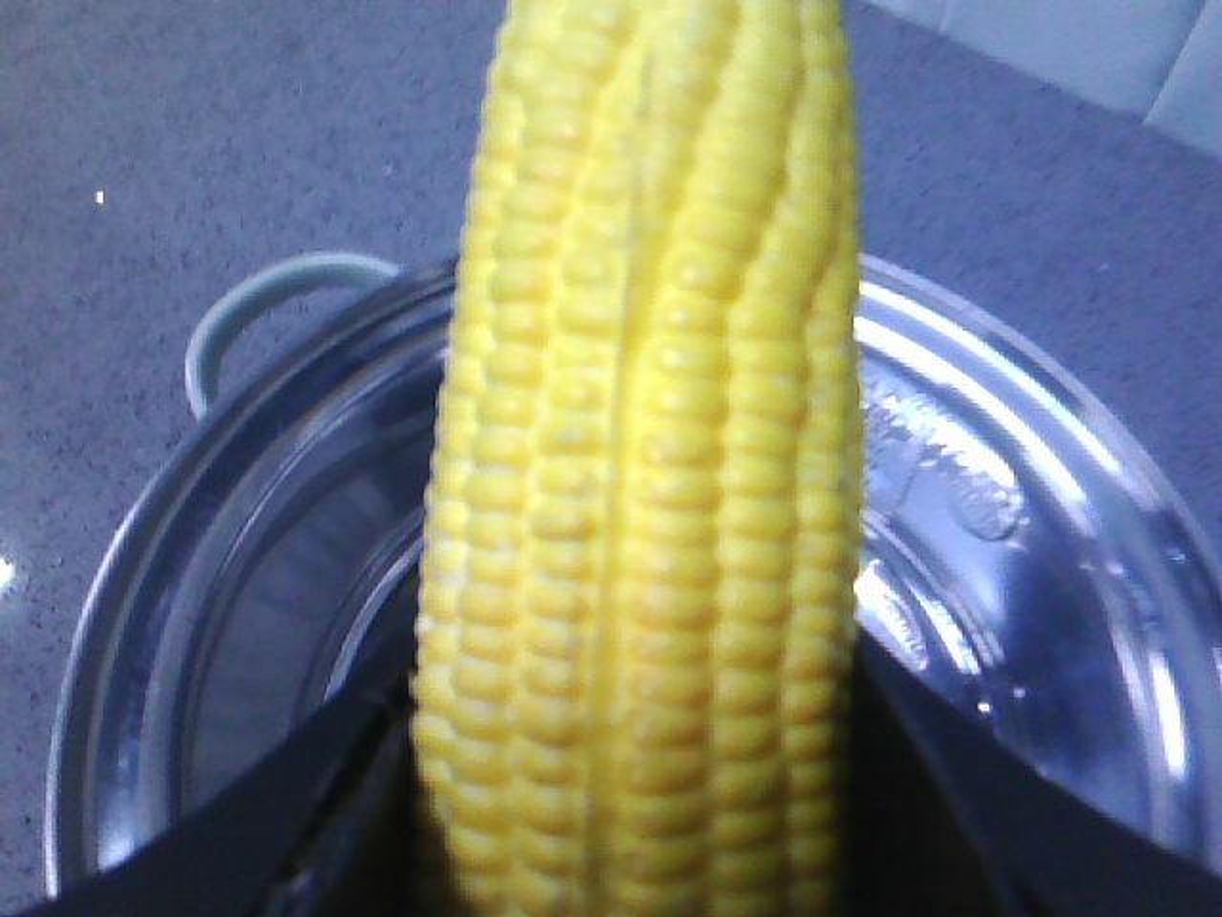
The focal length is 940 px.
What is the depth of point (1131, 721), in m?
0.20
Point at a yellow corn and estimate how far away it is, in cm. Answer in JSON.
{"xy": [638, 572], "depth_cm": 8.2}
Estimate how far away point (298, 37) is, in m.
0.51
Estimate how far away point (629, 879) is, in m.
0.08
